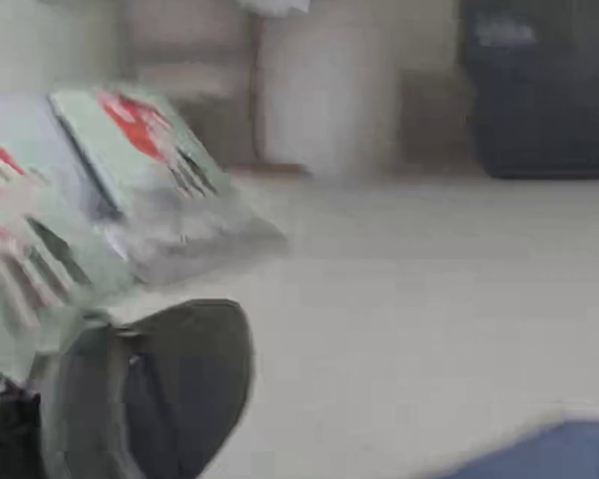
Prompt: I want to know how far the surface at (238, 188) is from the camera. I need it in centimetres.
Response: Roughly 132.9 centimetres

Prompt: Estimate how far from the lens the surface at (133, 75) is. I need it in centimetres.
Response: Roughly 151.3 centimetres

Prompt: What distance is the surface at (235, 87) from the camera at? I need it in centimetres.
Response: Roughly 255.9 centimetres

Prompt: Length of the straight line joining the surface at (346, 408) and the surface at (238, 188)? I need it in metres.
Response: Roughly 0.926 metres

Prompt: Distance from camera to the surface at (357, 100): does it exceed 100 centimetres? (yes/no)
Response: Yes

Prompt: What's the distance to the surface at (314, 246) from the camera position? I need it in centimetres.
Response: Roughly 93.5 centimetres

